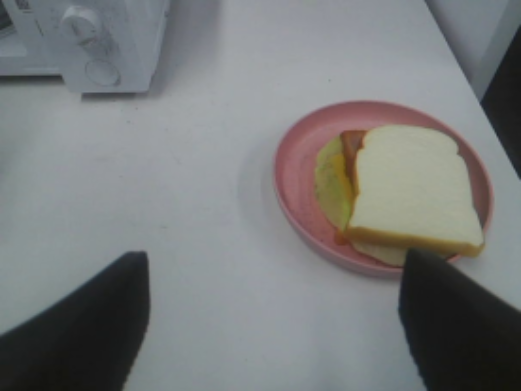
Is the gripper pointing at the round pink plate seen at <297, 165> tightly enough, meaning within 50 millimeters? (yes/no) no
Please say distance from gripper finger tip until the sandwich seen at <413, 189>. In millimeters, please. 282 millimeters
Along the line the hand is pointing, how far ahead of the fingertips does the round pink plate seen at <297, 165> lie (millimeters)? 319 millimeters
